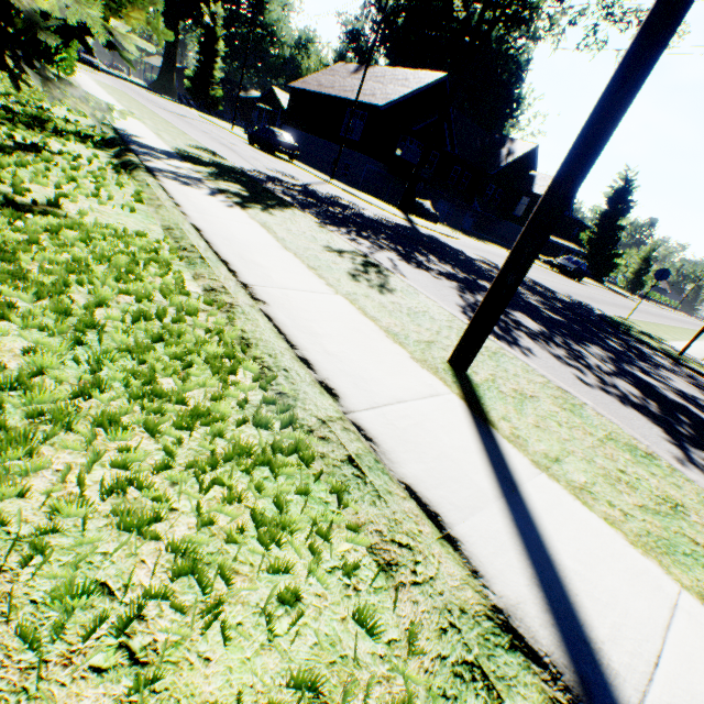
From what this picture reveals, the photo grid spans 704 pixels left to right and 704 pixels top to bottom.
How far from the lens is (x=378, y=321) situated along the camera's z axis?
12.2 ft

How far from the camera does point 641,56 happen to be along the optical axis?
2270mm

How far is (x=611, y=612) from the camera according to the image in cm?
160

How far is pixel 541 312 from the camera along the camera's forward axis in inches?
345

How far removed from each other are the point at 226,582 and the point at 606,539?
6.84ft

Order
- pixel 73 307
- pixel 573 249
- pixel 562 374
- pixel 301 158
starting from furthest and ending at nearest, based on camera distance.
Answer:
1. pixel 573 249
2. pixel 301 158
3. pixel 562 374
4. pixel 73 307

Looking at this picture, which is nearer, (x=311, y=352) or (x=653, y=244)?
(x=311, y=352)

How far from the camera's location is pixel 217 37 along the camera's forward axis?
51.2 meters

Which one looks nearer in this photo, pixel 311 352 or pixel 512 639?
pixel 512 639

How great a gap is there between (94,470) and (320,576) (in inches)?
38.8

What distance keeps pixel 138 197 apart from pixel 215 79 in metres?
65.7

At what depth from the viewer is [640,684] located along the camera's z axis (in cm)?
136

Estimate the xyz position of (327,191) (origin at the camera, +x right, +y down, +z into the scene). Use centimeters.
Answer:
(-112, -722, 1588)

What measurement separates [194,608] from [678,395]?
27.5 feet

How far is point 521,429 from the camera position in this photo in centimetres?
281

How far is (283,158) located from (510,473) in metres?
28.4

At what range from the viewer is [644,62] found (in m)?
2.28

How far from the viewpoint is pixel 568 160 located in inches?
102

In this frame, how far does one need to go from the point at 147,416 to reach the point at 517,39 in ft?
201

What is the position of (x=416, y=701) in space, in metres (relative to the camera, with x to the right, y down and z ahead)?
(0.20, 1.07, 1.08)

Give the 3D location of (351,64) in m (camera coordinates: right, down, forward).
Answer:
(-0.06, -30.08, 36.81)

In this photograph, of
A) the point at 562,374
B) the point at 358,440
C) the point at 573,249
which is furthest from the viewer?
the point at 573,249

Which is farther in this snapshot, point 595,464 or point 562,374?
point 562,374
